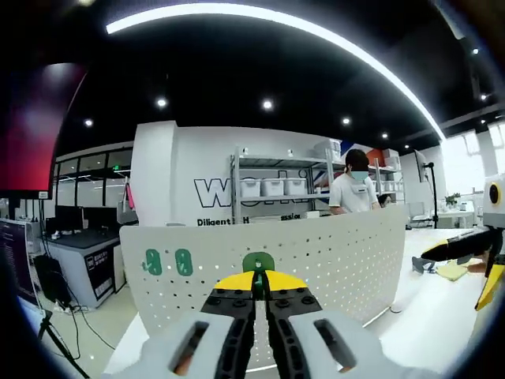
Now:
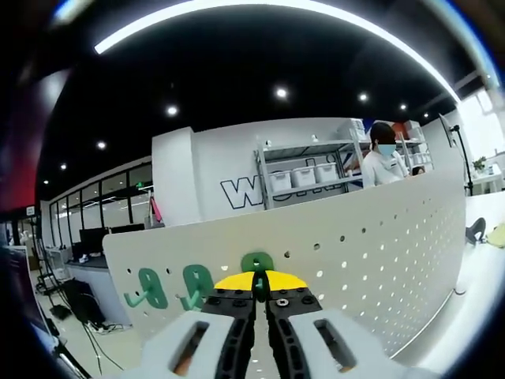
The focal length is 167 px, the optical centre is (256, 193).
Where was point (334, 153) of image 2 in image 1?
[307, 169]
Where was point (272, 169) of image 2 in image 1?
[244, 175]
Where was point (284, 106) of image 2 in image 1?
[267, 116]
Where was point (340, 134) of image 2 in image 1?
[316, 152]
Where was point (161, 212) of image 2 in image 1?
[134, 199]
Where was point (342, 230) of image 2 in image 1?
[264, 239]
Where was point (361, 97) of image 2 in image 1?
[344, 121]
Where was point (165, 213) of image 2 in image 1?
[138, 202]
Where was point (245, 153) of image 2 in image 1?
[221, 155]
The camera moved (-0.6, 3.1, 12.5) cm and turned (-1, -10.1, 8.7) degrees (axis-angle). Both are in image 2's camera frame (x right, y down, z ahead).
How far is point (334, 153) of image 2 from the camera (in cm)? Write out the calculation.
In image 1: (307, 169)
Lens distortion: too large to triangulate
Depth by eye ≈ 274.5 cm
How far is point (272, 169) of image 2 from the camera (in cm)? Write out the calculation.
In image 1: (244, 175)
Lens distortion: small
Corrected for the turn = (244, 175) rotated by (1, 10.1, -8.7) degrees = (271, 172)
Disparity in y = 172 - 169 = 3 px, too small to triangulate
Depth by eye ≈ 266.8 cm
